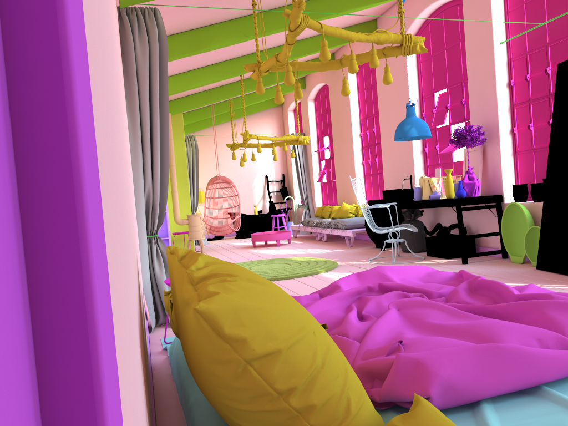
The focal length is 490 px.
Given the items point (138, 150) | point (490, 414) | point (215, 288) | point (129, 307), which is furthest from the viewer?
point (138, 150)

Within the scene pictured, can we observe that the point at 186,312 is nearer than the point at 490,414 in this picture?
Yes

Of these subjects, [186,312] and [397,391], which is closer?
[186,312]

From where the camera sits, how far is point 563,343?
1.90 metres

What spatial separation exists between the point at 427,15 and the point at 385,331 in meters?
6.96

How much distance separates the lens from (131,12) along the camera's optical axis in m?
4.31

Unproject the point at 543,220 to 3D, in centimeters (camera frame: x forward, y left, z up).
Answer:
(530, -279, -2)

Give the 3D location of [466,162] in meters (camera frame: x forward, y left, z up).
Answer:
(6.85, -2.54, 0.78)

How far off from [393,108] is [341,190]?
2.90m

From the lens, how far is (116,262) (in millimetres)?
457

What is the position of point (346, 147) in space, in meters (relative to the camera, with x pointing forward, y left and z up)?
(10.76, -1.37, 1.55)

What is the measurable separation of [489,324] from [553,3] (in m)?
5.09

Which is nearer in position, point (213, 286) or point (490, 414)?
point (213, 286)

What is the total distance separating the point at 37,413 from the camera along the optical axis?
17 centimetres

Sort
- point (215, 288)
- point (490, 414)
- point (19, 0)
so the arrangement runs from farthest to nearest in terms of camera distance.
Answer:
point (490, 414)
point (215, 288)
point (19, 0)

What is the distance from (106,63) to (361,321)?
2025mm

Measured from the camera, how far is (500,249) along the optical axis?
638 centimetres

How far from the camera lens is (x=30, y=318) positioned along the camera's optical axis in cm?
18

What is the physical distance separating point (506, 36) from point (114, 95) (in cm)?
653

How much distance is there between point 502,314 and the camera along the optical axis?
2199mm

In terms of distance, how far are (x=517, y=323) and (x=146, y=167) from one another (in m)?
3.17

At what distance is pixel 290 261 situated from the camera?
730 cm

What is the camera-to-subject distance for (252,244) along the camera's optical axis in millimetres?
11266
